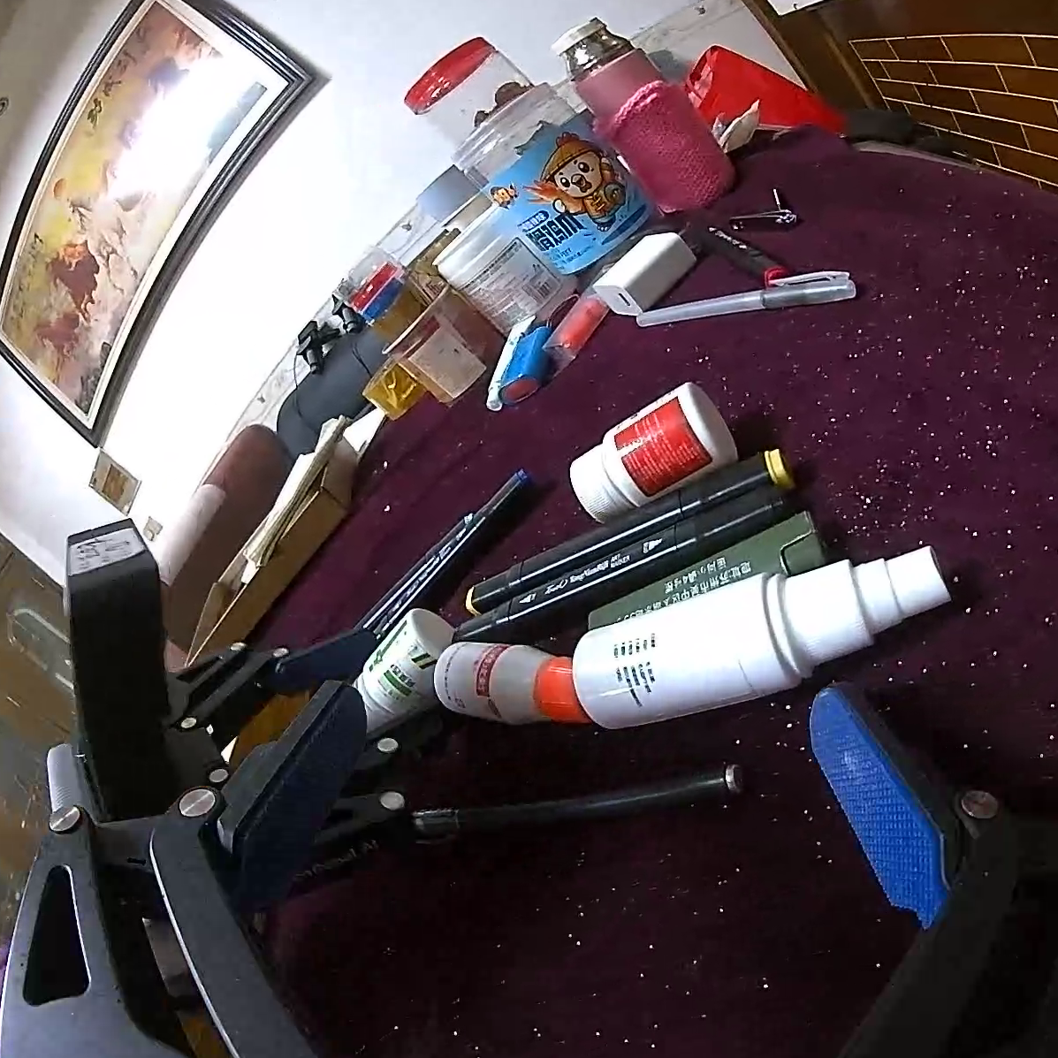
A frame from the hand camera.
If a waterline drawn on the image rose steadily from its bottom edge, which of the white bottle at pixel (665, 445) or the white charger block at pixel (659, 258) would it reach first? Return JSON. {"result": "the white bottle"}
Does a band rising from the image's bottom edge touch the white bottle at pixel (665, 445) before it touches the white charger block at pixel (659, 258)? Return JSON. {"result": "yes"}
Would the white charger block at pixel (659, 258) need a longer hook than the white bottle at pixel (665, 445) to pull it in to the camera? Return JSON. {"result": "yes"}
